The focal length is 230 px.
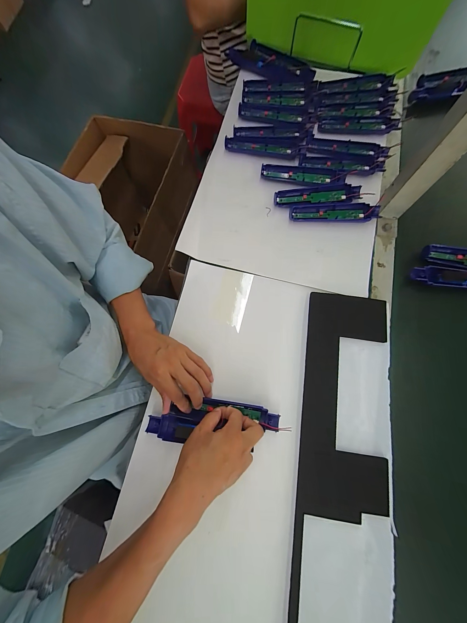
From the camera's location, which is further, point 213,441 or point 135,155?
point 135,155

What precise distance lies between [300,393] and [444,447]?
0.269m

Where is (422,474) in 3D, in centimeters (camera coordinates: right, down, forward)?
(33.3, 28.7, 40.3)

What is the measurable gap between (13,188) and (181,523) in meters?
0.371

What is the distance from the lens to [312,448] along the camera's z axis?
372 mm

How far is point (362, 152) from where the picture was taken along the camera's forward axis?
1.617ft

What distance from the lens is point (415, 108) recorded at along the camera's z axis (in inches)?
22.32

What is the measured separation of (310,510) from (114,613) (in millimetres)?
259

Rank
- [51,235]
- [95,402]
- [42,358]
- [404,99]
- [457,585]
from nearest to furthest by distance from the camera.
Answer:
[42,358], [51,235], [95,402], [457,585], [404,99]

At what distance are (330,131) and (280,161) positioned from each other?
0.150 metres

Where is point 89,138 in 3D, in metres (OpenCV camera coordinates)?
(-0.582, -0.700, 0.926)

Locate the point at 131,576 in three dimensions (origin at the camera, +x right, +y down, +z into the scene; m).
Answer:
(-0.099, 0.256, 0.221)

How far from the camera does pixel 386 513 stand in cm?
33.6

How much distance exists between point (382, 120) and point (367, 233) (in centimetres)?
29.9

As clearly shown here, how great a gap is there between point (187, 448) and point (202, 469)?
0.030m

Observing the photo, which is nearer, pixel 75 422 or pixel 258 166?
pixel 75 422

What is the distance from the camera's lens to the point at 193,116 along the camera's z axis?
100.8 cm

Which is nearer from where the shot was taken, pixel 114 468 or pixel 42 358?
pixel 42 358

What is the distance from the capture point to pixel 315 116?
1.691 ft

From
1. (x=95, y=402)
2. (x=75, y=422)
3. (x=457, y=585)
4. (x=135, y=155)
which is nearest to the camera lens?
(x=75, y=422)

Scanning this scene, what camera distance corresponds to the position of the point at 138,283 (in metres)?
0.414

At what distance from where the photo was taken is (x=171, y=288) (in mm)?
889

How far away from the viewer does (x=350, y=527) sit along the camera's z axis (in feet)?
1.093
